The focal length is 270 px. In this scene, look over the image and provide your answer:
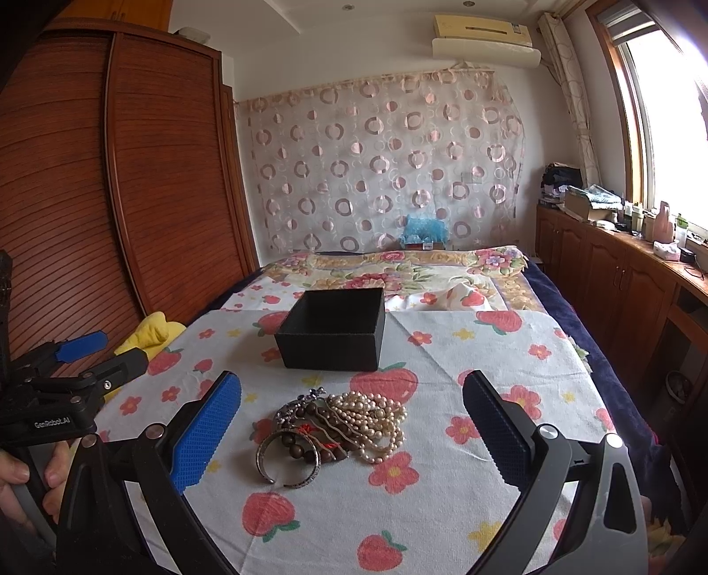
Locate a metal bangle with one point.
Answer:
(287, 459)

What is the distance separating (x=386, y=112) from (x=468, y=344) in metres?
2.023

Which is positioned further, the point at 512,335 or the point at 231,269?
the point at 231,269

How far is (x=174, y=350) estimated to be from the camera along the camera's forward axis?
0.419m

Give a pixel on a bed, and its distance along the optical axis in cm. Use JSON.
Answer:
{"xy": [398, 274], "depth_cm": 131.4}

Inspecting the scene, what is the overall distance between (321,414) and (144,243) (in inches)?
37.62

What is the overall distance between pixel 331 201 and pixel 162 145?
1495 mm

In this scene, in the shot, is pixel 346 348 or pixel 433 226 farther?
pixel 433 226

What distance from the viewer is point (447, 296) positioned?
3.176ft

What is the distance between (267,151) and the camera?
2016 millimetres

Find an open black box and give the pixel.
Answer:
[331,331]

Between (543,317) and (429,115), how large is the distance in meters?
1.939

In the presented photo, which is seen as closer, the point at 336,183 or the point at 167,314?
the point at 167,314

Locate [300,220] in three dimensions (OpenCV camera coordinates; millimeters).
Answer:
(-449, -670, 2250)

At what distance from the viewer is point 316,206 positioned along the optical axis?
85.56 inches

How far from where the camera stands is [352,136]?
185.8 centimetres

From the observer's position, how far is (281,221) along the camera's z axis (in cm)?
228.9

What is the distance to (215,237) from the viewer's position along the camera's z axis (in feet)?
3.933

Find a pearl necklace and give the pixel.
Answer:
(376, 415)

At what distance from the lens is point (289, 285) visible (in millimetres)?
1271

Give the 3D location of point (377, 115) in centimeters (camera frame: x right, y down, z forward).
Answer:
(18.6, -139.8, 174.6)
